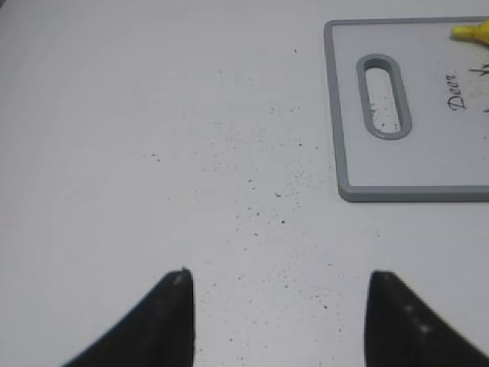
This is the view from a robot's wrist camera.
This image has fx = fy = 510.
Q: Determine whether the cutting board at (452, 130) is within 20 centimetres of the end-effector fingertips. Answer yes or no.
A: No.
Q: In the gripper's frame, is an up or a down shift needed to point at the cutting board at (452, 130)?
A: Down.
